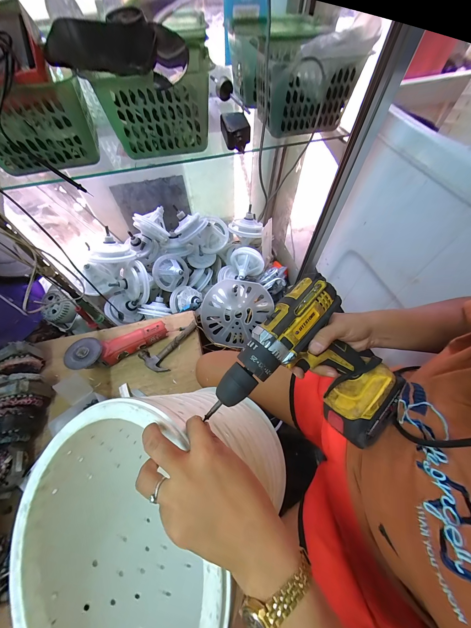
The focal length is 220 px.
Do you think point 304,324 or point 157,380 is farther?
point 157,380

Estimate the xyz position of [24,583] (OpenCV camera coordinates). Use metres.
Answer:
(-0.256, 0.327, 0.272)

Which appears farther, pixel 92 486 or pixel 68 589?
pixel 92 486

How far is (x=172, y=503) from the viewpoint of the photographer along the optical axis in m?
0.188

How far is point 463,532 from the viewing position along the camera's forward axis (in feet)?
0.570

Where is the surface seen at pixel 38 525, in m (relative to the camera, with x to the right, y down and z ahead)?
(-0.265, 0.285, 0.302)

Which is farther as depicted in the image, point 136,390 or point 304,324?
point 136,390

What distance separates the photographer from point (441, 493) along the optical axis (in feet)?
0.656

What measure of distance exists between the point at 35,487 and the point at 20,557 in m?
0.077

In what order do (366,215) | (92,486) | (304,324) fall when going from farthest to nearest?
(366,215) > (92,486) > (304,324)

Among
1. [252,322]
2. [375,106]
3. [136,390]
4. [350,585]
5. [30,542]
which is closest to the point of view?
[30,542]

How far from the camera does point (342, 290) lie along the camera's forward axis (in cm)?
78.6

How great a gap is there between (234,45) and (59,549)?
958 mm

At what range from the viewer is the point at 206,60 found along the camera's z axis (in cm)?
38.5

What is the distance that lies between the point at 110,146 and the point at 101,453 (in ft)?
2.128

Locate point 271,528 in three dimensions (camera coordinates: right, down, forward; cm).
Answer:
(3.0, 17.8, 18.6)

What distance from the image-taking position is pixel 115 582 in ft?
1.128

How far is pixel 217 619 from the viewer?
18.9 cm

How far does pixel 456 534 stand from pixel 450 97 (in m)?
0.992

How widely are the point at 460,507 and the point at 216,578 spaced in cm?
21.6

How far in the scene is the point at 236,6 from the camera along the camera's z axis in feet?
1.611

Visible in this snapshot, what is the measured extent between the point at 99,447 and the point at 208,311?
0.541 m

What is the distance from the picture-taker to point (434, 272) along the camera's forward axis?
0.458m
